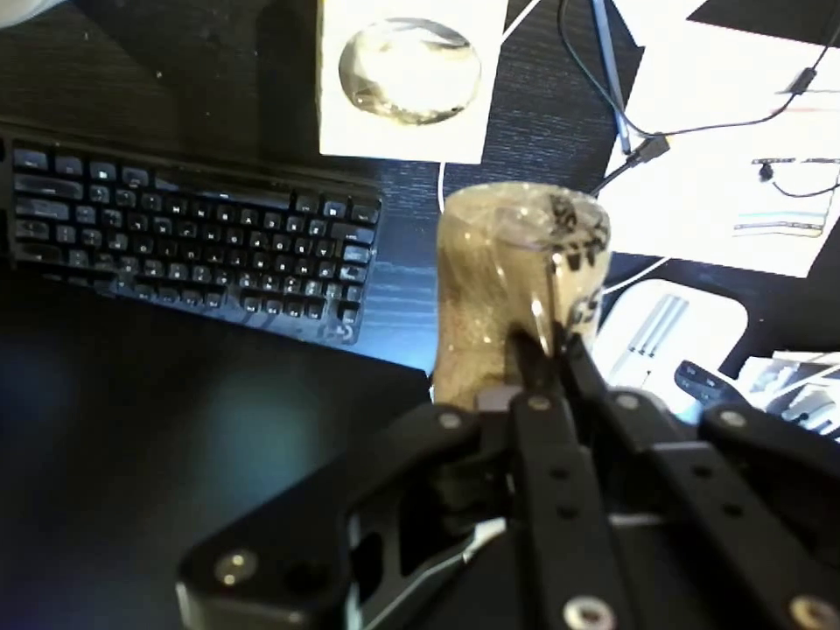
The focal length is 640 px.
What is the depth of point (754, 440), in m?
0.115
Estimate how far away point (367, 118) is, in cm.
40.9
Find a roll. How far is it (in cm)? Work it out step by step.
Pixel: (482, 280)
Edge pixels: (437, 294), (599, 299)
Span in the image = sqrt((599 - 437)^2 + (299 - 294)^2) = 162 px
Actual span: about 4.3 cm
Depth = focal length * actual span / span in the image = 640 * 4.3 / 162 = 17.0 cm
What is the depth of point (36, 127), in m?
0.494
